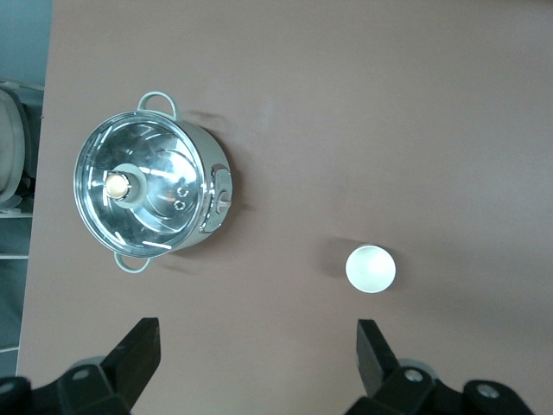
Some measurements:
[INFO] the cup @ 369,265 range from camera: 55.1 cm.
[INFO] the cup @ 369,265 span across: 7.7 cm.
